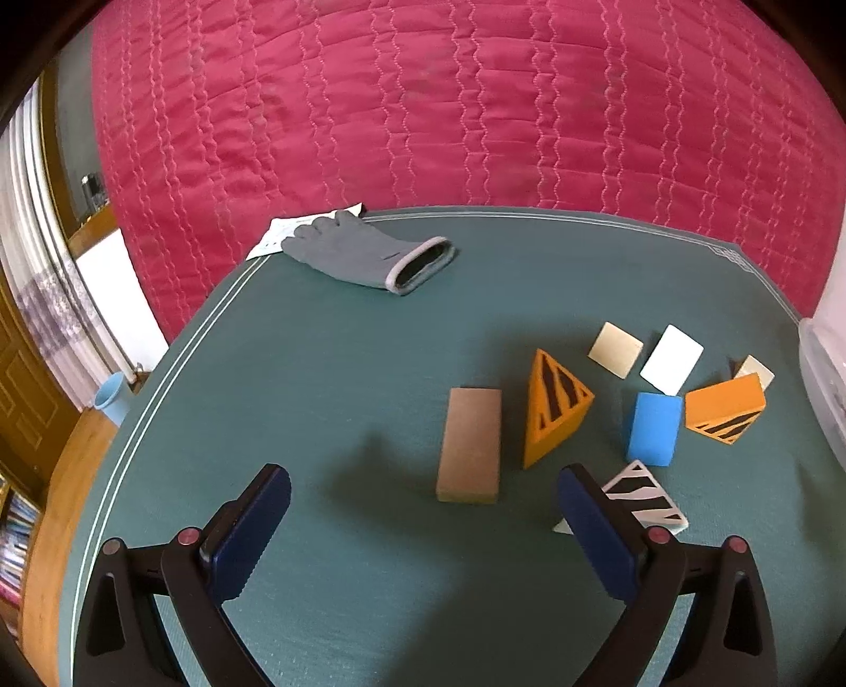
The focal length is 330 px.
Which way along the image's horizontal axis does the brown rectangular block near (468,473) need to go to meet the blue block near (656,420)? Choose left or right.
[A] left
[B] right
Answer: [B]
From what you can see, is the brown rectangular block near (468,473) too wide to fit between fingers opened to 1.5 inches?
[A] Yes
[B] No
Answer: [B]
